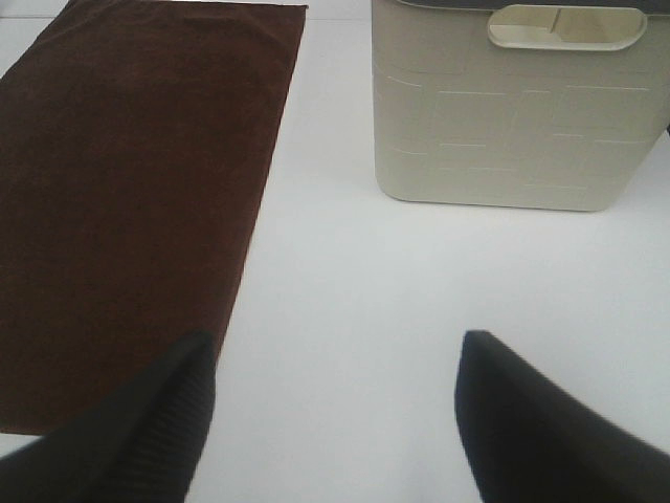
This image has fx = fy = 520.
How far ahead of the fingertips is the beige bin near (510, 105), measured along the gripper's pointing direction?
Approx. 272 mm.
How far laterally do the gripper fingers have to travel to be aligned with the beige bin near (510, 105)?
Roughly 128 mm to the right for the beige bin near (510, 105).
